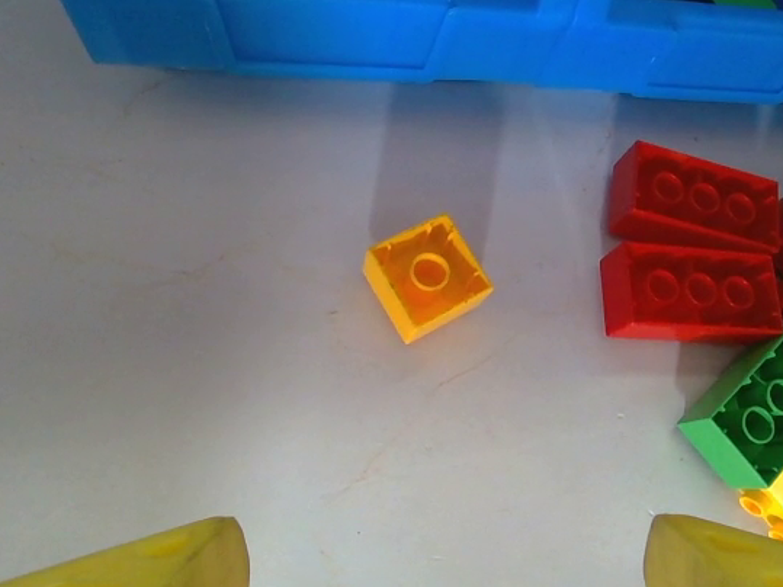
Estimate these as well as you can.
**If the column index for the yellow brick located at x=424, y=275 were accidentally copied from the green lego located at x=770, y=400, would it be too small or too large, with columns numbered left to right?**
too large

**Sliding the yellow brick located at x=424, y=275 straight sideways in the image until it meets the green lego located at x=770, y=400, which direction would it travel: left or right?**
right

